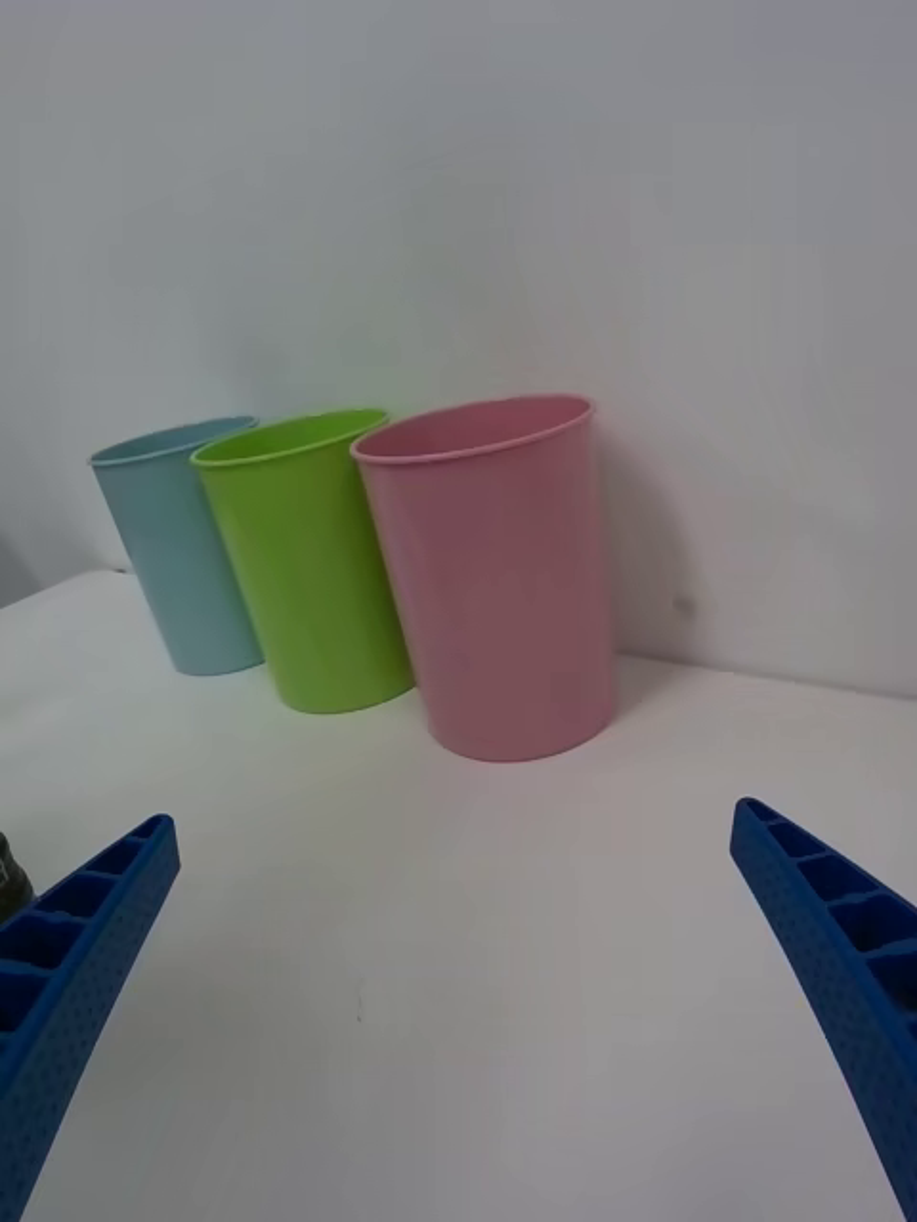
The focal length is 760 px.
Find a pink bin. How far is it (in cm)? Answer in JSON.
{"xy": [495, 548], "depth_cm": 45.8}
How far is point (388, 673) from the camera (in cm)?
63.1
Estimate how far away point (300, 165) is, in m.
0.615
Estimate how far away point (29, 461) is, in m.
1.131
